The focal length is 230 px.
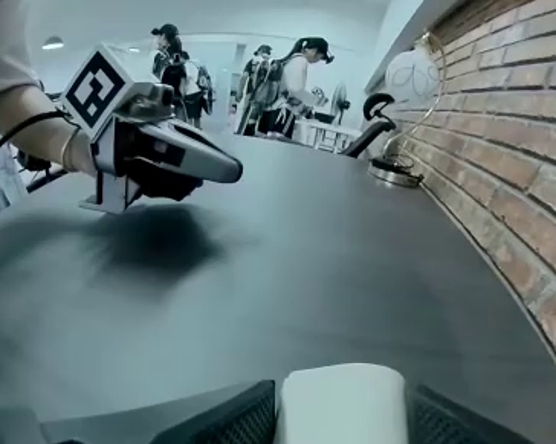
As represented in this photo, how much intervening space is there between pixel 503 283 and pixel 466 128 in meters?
0.423

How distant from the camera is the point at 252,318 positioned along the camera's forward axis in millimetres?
165

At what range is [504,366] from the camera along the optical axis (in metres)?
0.109

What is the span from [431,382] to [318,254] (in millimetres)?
169

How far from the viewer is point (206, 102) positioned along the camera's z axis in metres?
4.697

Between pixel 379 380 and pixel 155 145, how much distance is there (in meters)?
0.264

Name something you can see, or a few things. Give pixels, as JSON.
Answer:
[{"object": "person", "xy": [281, 83]}]

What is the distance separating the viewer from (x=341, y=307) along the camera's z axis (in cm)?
17.8

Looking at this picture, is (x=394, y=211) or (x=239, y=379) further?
(x=394, y=211)

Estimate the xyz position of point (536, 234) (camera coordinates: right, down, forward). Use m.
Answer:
(0.336, -0.006, 0.189)

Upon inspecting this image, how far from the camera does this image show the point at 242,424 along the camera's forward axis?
6.0 centimetres

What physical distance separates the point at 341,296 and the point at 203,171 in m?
0.184

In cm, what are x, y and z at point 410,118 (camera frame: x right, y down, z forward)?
(60.4, -53.9, 99.7)

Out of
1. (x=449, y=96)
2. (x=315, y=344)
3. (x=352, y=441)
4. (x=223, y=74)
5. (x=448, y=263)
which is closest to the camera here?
(x=352, y=441)

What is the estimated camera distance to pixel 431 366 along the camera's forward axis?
0.122 m

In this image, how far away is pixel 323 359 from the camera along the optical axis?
134 millimetres

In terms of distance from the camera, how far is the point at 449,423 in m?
0.040

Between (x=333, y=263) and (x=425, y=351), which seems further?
(x=333, y=263)
